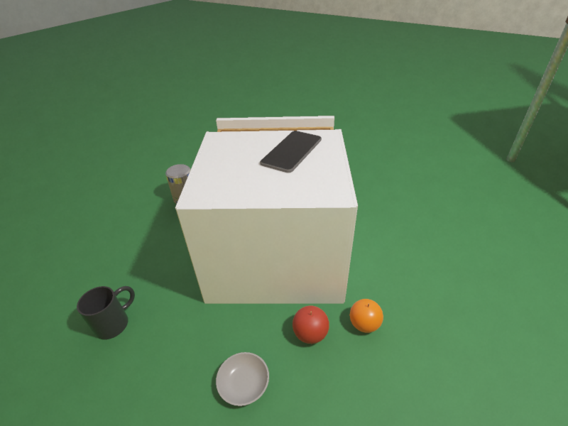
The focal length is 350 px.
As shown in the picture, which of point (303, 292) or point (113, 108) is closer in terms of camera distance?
point (303, 292)

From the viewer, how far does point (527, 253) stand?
89.9cm

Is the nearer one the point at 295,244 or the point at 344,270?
the point at 295,244

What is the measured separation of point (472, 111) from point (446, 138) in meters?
0.305

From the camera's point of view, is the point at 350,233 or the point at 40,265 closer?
the point at 350,233

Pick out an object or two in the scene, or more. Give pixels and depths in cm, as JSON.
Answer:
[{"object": "mug", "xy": [109, 317], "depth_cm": 71.8}, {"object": "bowl", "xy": [242, 378], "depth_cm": 67.3}, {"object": "phone", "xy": [290, 151], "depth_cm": 75.3}]

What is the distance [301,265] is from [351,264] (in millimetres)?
218

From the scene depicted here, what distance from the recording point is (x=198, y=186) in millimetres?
680

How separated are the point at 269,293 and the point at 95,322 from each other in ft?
1.182

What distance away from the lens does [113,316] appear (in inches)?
28.64

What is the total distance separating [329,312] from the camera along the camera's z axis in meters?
0.784

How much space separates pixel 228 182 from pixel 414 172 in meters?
0.759

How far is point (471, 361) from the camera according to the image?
0.688m

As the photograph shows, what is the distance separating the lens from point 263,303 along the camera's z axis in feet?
2.648

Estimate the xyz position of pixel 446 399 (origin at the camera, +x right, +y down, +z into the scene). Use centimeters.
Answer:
(29.7, 34.0, 63.6)

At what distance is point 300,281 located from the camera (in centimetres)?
75.2

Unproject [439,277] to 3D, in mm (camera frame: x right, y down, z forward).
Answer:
(378, 156, 849)

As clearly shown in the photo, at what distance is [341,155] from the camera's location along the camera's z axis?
74.9 centimetres
